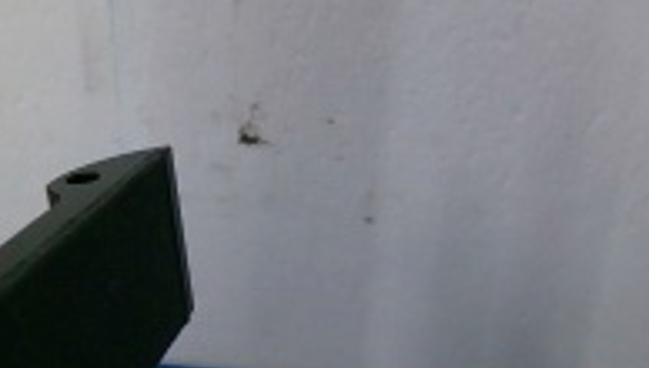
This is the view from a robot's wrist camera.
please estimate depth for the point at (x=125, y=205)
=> About 9.1 cm from the camera.
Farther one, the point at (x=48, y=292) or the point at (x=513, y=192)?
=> Looks like the point at (x=513, y=192).
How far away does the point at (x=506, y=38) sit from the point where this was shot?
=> Its depth is about 19.2 cm.
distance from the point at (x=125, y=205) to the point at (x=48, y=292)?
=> I get 1.7 cm.
